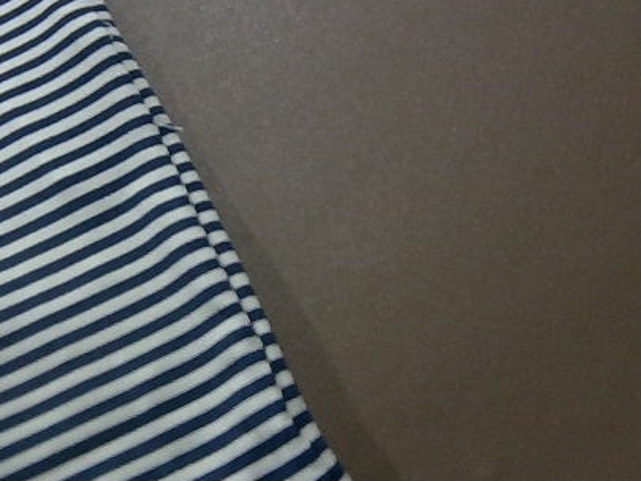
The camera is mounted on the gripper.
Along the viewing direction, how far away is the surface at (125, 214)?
roughly 18.7 cm

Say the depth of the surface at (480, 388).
roughly 17.9 cm

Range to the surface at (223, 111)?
roughly 19.8 cm

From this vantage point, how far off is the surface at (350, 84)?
roughly 20.0 cm

